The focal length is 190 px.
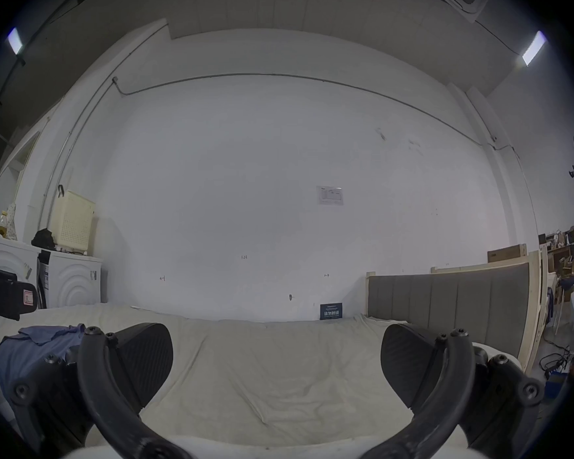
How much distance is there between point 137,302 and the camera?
1.10 metres

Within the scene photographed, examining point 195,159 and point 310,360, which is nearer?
point 310,360

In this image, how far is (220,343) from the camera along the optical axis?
2.345 ft

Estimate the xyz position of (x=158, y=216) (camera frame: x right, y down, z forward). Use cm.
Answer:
(-105.3, -11.3, 129.4)

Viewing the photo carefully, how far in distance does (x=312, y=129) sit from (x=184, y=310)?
1955 mm

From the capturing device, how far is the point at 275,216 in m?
1.42

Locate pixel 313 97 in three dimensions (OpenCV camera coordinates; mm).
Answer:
(329, -1543, 1827)

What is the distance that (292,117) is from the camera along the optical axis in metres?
1.69

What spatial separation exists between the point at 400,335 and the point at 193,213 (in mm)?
1503

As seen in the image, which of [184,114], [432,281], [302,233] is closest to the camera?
[432,281]

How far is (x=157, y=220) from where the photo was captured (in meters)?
1.29

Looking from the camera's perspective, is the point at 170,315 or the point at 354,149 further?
the point at 354,149

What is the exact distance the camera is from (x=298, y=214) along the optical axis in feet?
4.75

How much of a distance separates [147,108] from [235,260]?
2210mm

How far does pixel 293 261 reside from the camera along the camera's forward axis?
4.444 feet

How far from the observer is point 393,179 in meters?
1.67

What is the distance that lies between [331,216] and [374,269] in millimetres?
566

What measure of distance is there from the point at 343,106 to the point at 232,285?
2.22m

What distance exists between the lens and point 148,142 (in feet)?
4.72

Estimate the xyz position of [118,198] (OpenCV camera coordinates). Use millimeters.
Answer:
(-1592, -309, 1272)

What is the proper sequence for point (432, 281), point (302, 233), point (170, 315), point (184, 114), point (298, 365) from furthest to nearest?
point (184, 114) → point (302, 233) → point (170, 315) → point (432, 281) → point (298, 365)

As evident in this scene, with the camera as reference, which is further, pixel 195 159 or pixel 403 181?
pixel 403 181

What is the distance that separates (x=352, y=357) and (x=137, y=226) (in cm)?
174.0
